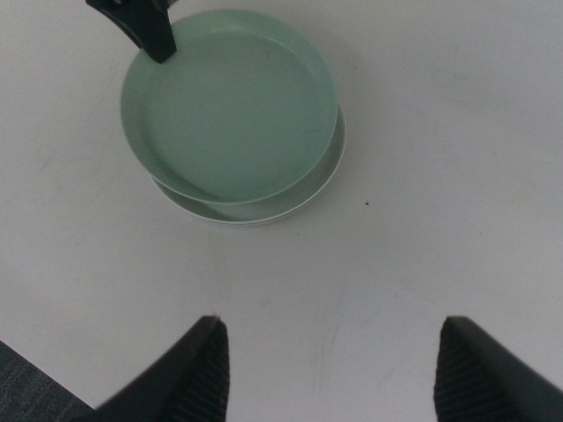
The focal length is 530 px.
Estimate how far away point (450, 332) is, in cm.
10.8
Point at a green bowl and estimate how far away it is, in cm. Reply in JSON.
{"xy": [229, 109], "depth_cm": 49.5}
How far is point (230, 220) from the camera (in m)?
0.464
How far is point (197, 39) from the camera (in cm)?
49.8
